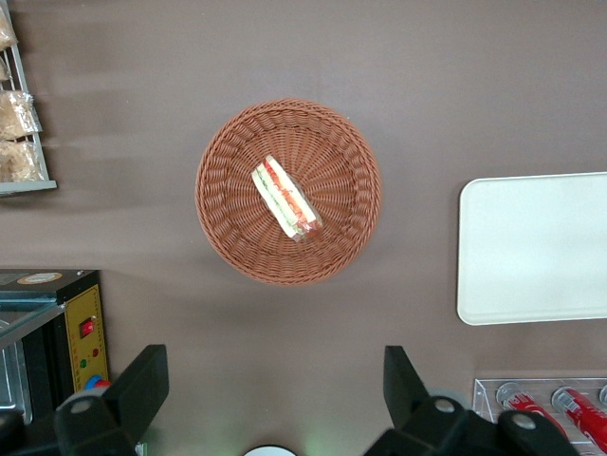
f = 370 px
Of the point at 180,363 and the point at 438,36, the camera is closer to the point at 438,36.
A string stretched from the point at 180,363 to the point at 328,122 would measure 51.4 centimetres.
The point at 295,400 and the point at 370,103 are 56.0 centimetres apart.
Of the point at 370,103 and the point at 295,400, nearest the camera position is the point at 370,103.
